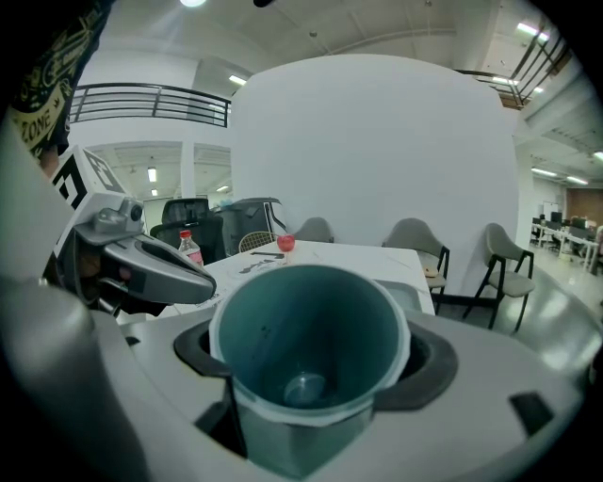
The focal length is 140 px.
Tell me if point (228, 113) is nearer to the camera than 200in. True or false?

True

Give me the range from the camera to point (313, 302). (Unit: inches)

About 3.7in.

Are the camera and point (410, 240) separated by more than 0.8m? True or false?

True

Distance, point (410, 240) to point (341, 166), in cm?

~95.4cm

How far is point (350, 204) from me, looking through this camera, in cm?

Around 137.1cm.

